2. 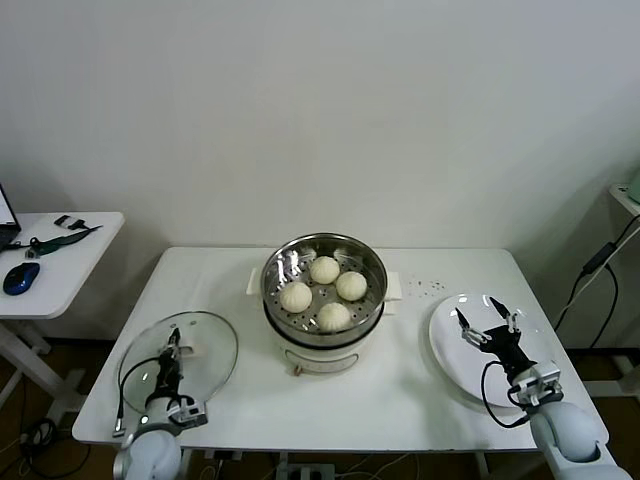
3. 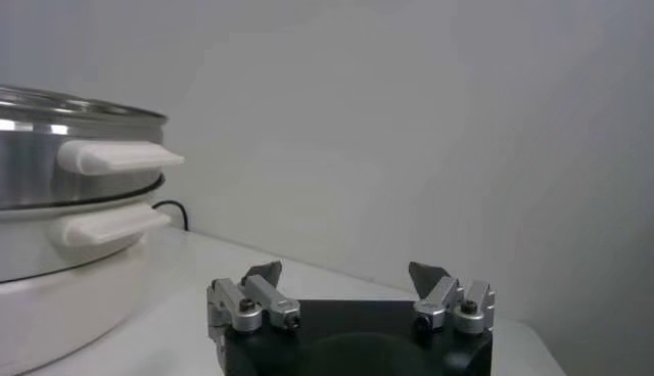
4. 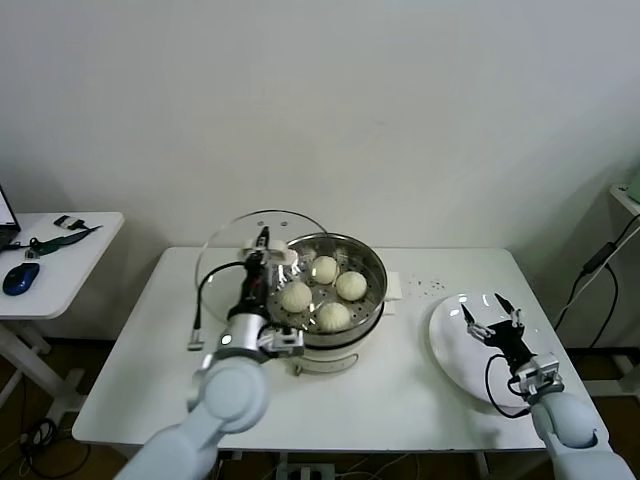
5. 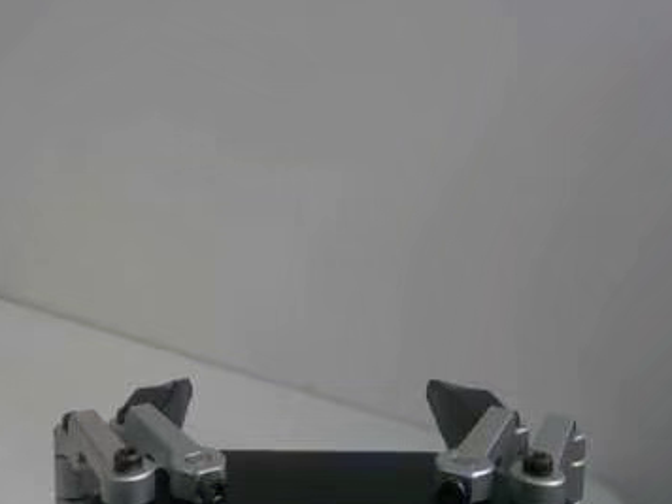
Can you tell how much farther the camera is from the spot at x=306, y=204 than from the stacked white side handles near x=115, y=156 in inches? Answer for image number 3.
12.8
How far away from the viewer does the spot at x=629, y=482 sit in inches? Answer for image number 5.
21.3
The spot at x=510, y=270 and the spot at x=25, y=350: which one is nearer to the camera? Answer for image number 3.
spot at x=25, y=350
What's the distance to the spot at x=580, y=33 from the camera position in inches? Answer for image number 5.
18.7
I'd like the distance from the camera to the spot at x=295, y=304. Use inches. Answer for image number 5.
21.4
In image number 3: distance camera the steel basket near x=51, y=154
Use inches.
9.4
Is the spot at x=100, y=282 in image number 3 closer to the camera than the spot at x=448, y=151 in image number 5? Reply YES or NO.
YES
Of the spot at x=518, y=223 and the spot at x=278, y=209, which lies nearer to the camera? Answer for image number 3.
spot at x=518, y=223
